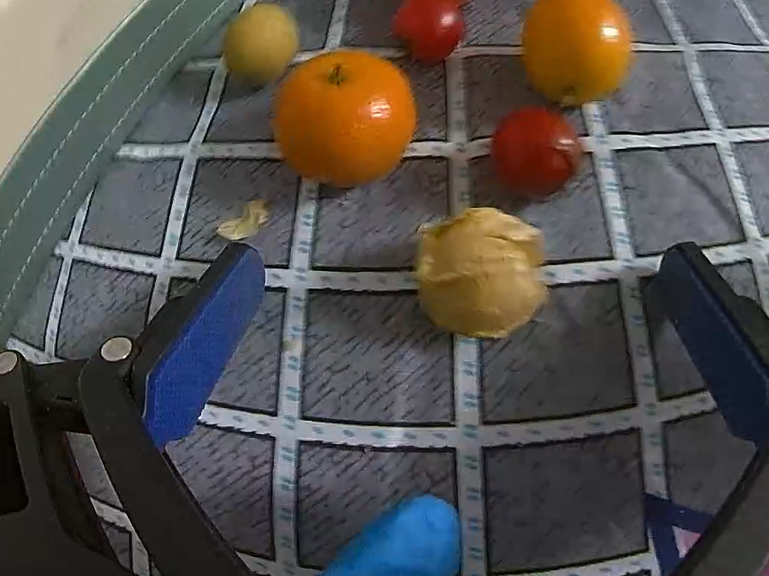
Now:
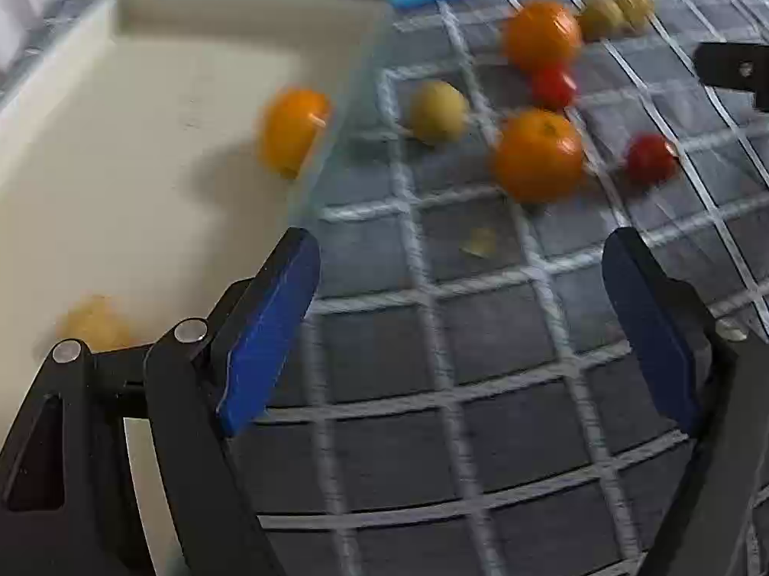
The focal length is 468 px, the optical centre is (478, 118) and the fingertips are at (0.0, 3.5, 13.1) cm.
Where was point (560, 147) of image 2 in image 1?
[358, 104]
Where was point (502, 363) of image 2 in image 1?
[208, 386]
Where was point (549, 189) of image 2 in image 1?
[327, 162]
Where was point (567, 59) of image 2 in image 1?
out of view
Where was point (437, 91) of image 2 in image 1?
[253, 16]
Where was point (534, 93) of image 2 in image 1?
[395, 27]
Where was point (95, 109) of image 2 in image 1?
[15, 23]
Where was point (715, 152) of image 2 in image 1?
[667, 162]
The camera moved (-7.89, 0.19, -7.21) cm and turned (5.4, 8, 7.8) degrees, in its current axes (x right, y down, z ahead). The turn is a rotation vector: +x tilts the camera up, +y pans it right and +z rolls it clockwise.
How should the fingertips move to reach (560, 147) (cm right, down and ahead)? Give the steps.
In image 1: (358, 104)
Lens distortion: small
With the camera's turn undone = (358, 104) rotated by (-5.4, -8, -7.8) degrees = (287, 170)
Shift in x = 287 − 560 = -273 px
Pixels from centre = 287 − 478 = -191 px
Depth = (focal length × move right − pixels from centre × move ahead) ÷ shift = (468 × (-7.89) − (-191) × (-7.21)) ÷ (-273) = (-3692.52 − 1377.11) ÷ (-273) = -5069.63 ÷ (-273) = 18.6 cm
Right of the camera = (x − centre x) × depth ÷ focal length = (560 − 478) × 18.6 ÷ 468 = 3.3 cm
Down from the camera = (y − centre y) × depth ÷ focal length = (147 − 118) × 18.6 ÷ 468 = 1.2 cm
From the fingertips = (right, down, depth) − fingertips = (3.3, 1.2, 18.6) − (0.0, 3.5, 13.1) = (3.3, -2.3, 5.5) cm
Would closing now pinch that exact spot? no
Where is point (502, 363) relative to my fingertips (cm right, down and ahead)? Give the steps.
In image 1: (208, 386)
Lens distortion: too large to triangulate
Estimated depth ≈ 14.6 cm
Right of the camera ≈ 0.8 cm
Down from the camera ≈ 8.5 cm
From the fingertips = (right, down, depth) − fingertips = (0.8, 8.5, 14.6) − (0.0, 3.5, 13.1) = (0.8, 5.0, 1.5) cm
Would closing now pinch that exact spot? no
